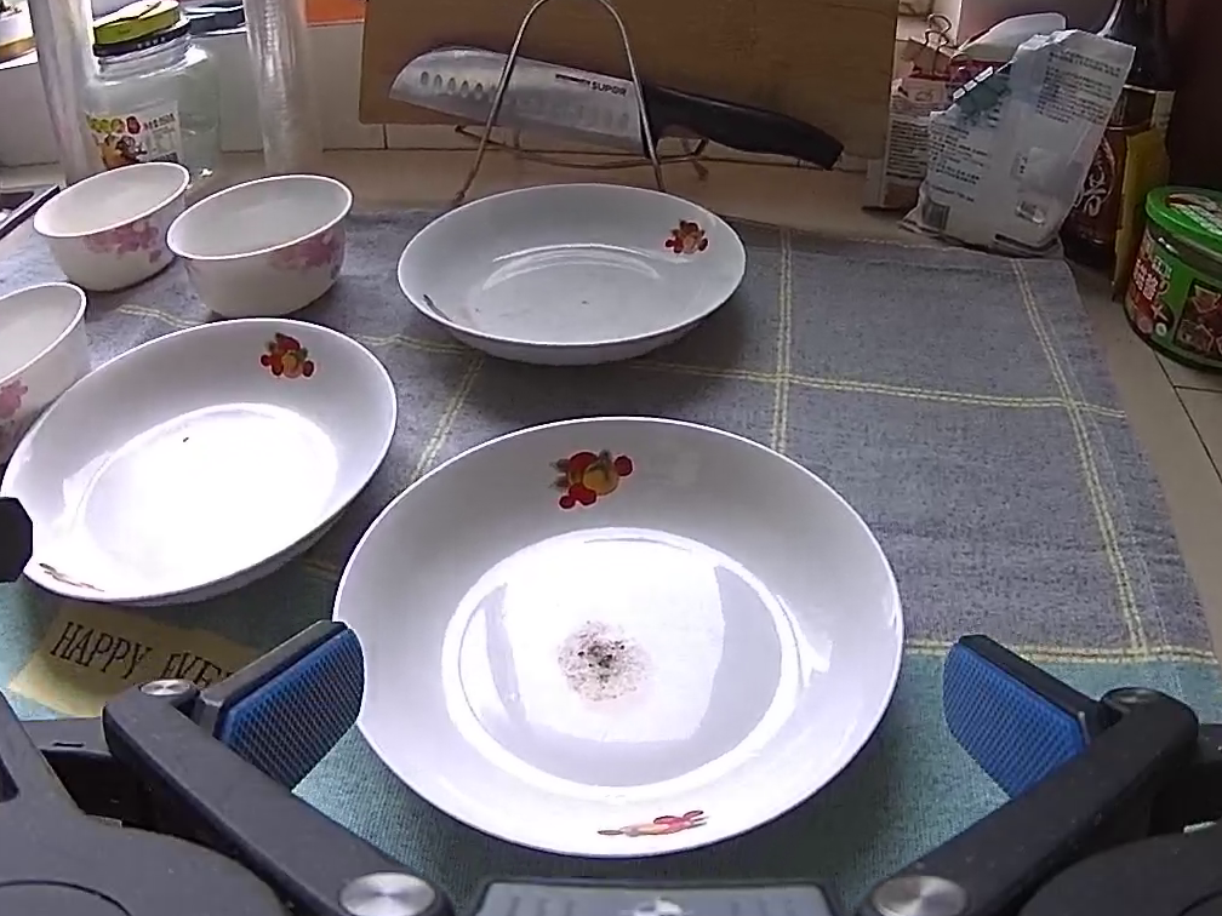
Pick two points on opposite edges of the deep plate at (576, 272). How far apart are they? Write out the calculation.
Physical size ≈ 17.5 cm
Edges: (399, 280), (743, 268)
Size in pixels = √((743 − 399)² + (280 − 268)²) = 344 px
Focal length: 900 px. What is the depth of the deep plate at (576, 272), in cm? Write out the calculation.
Distance from the camera = focal length × physical size / size in pixels = 900 × 17.5 / 344 = 45.8 cm
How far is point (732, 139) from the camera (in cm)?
52.8
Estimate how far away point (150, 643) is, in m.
0.29
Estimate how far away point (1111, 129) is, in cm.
47.9
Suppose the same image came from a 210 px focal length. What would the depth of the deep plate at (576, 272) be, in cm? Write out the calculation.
Distance from the camera = focal length × physical size / size in pixels = 210 × 17.5 / 344 = 10.7 cm
